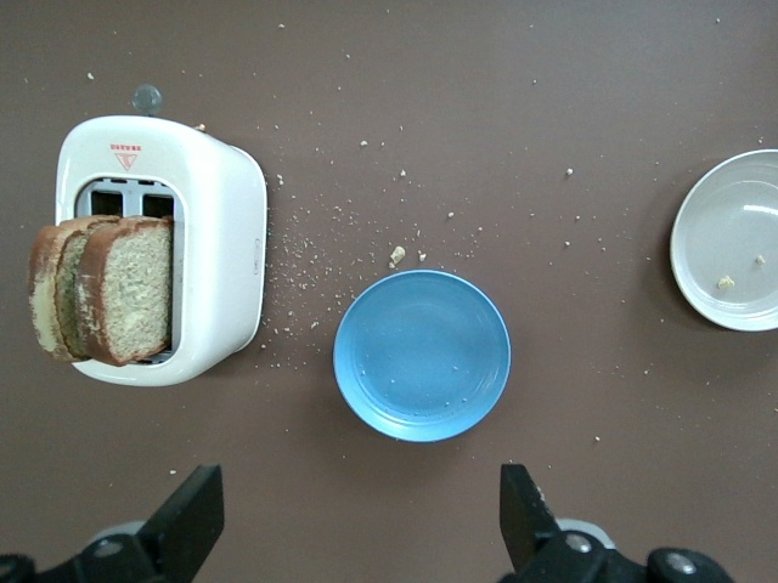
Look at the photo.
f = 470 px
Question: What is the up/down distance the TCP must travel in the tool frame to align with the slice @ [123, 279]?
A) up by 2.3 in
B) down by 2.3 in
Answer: A) up by 2.3 in

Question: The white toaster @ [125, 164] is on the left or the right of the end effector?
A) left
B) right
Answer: A) left

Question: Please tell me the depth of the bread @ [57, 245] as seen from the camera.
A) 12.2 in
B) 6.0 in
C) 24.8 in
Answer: A) 12.2 in

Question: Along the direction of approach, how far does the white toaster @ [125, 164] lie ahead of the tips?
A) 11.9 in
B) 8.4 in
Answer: B) 8.4 in

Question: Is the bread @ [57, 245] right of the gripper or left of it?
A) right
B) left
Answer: B) left

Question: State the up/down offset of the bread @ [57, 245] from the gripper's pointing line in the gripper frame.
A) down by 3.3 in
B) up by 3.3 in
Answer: B) up by 3.3 in

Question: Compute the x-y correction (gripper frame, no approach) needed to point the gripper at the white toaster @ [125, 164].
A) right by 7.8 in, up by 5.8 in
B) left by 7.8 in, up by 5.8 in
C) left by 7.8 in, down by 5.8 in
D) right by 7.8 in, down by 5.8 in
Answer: B) left by 7.8 in, up by 5.8 in

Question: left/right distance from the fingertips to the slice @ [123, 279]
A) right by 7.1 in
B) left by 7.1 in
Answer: B) left by 7.1 in

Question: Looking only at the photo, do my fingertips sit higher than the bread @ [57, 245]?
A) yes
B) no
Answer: B) no

